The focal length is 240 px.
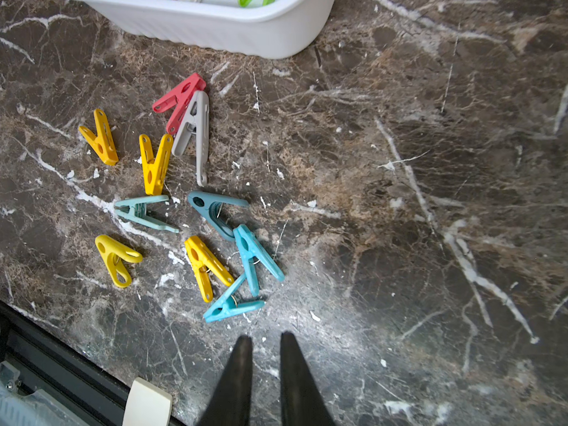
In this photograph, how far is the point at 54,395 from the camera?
261 millimetres

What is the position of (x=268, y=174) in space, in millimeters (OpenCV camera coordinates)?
(-14, -31, 206)

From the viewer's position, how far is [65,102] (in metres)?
0.26

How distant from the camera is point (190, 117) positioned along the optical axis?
8.12 inches

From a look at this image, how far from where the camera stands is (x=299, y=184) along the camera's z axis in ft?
0.66

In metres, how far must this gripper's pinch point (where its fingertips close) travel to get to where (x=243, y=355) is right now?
0.02

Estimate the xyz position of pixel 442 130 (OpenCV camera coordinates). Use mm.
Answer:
(112, -55, 179)

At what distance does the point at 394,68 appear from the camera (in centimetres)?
18.5

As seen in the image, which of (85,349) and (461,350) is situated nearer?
(461,350)

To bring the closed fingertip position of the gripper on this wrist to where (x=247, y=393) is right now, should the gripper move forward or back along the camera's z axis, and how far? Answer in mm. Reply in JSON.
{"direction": "back", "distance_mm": 19}

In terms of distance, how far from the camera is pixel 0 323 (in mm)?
270

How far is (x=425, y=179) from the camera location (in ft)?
0.60

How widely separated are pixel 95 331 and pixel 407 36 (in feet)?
1.28

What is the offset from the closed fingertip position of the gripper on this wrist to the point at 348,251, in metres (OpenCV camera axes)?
(0.057, -0.022, 0.098)

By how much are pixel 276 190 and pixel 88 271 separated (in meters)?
0.23

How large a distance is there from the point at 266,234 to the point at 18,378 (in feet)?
1.22

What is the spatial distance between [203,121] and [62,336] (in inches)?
11.36

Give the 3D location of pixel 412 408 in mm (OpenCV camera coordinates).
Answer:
(93, 134, 184)

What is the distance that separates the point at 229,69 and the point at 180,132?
0.07m

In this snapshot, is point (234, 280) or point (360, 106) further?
point (234, 280)

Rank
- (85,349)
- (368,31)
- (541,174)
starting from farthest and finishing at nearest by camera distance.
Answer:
(85,349) > (368,31) > (541,174)

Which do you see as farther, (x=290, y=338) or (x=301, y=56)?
(x=301, y=56)

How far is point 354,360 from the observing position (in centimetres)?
19.3

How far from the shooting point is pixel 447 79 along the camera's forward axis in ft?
0.58

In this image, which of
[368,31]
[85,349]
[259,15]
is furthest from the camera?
[85,349]

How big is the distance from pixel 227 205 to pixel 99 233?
0.16 m

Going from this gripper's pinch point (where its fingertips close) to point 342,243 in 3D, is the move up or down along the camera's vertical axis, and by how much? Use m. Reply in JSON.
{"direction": "up", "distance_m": 0.028}
